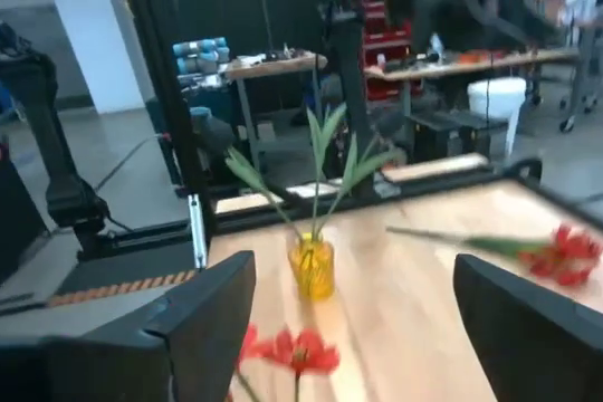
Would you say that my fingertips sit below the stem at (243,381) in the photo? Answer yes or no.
No.
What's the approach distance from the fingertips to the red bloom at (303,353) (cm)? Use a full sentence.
In the gripper's forward direction, the gap from the tips to the red bloom at (303,353) measures 29.2 centimeters.
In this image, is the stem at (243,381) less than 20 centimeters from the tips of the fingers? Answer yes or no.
no
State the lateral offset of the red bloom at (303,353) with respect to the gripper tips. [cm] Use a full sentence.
To line the gripper up with the red bloom at (303,353), it needs to move 3.9 centimeters to the left.
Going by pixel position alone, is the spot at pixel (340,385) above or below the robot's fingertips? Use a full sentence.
In the image, the spot at pixel (340,385) is below the robot's fingertips.
